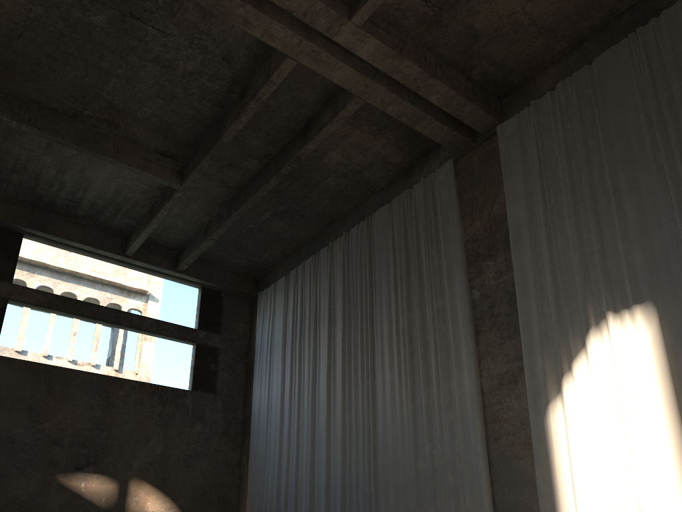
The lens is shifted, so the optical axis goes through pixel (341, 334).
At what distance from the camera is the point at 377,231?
1301 centimetres

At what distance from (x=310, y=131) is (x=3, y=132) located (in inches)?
246

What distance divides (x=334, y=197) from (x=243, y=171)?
223cm

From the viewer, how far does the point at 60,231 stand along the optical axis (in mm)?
14545

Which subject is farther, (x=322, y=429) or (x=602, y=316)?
(x=322, y=429)

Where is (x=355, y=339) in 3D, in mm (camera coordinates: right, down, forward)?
(312, 97, 12769)

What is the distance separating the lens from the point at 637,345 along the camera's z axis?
7.69 meters

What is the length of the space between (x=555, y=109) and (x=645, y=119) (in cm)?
172

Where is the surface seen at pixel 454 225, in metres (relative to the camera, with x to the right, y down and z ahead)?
(2.15, -2.08, 11.06)

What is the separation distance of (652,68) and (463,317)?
462cm

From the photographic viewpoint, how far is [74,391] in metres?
13.9

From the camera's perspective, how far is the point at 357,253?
1344cm

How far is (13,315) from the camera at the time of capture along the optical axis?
39.0 meters

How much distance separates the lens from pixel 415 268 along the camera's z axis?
1165cm

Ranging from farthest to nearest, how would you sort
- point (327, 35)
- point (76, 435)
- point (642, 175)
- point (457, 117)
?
point (76, 435), point (457, 117), point (327, 35), point (642, 175)

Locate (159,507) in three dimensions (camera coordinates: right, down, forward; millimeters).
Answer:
(-4444, 4218, 14331)

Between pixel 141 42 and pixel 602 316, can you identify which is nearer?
pixel 602 316

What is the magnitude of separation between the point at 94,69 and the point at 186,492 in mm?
9793

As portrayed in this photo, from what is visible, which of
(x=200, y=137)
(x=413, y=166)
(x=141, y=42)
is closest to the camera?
(x=141, y=42)

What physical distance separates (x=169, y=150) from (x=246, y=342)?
6460 mm

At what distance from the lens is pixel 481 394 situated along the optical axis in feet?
32.2

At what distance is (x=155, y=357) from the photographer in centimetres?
4198

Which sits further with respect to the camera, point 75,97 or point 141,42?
point 75,97
